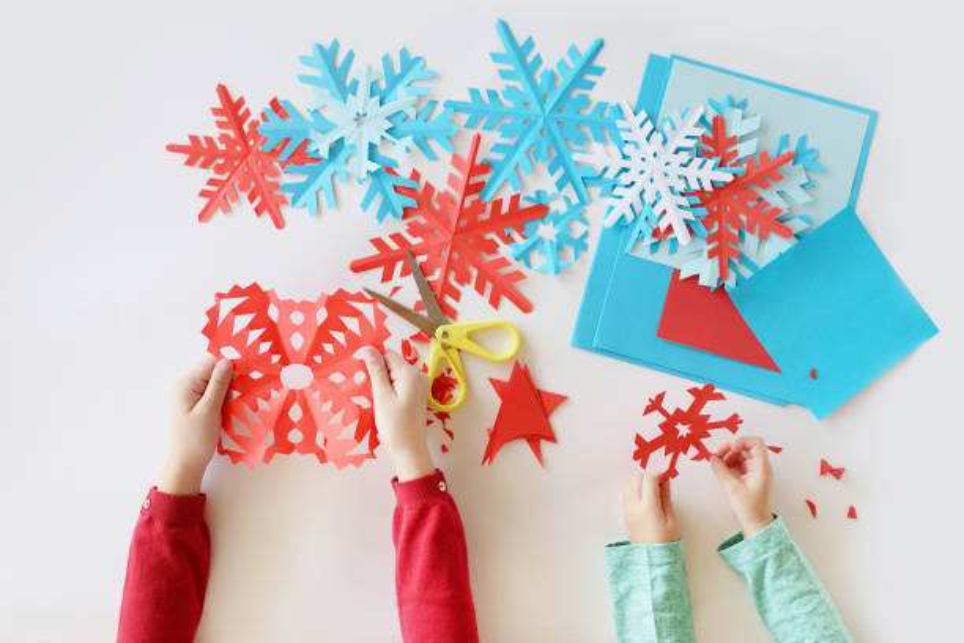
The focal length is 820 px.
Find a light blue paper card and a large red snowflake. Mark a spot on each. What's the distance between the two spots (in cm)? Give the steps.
Light blue paper card: at (834, 314), depth ≈ 72.9 cm
Large red snowflake: at (457, 237), depth ≈ 72.3 cm
Difference in the image plane ≈ 34.1 cm
Depth difference = 72.9 − 72.3 = 0.6 cm
Total distance = √(difference in the image plane² + depth difference²) = √(34.1² + 0.6²) = 34.1 cm
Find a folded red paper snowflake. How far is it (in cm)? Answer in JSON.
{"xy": [296, 374], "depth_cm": 71.8}
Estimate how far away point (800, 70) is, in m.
0.742
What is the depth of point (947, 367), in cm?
73.9
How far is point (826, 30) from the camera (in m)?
0.748
